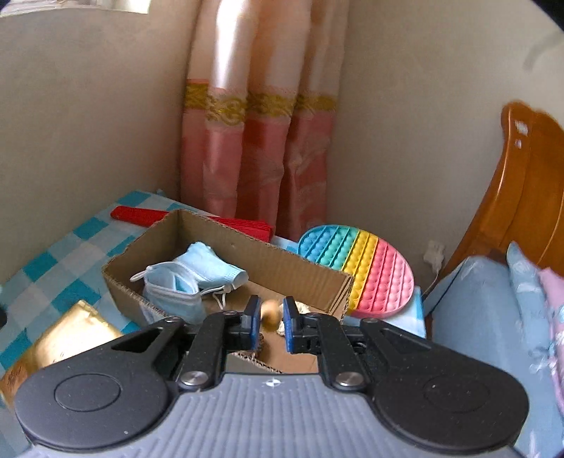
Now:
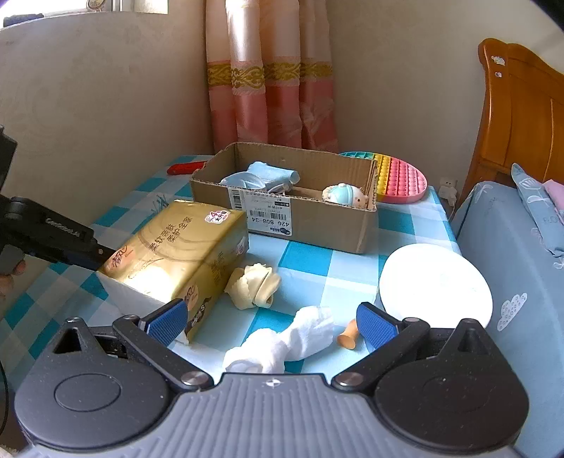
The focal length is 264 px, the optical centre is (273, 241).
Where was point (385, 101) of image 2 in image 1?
[387, 150]
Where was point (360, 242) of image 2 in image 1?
hidden
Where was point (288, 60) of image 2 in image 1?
[280, 93]
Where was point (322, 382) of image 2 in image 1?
on the gripper
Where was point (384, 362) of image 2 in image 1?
on the gripper
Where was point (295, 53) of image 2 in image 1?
[292, 84]
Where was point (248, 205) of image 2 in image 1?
hidden
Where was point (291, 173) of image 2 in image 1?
[237, 273]
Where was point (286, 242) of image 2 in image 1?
hidden
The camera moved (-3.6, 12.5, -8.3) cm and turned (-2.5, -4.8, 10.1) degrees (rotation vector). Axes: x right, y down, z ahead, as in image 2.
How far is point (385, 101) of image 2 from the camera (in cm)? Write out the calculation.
In image 1: (387, 150)
Lens distortion: too large to triangulate
Depth by eye ≈ 91.0 cm
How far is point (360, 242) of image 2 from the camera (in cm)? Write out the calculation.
In image 1: hidden, so can't triangulate
Depth by eye ≈ 28.6 cm
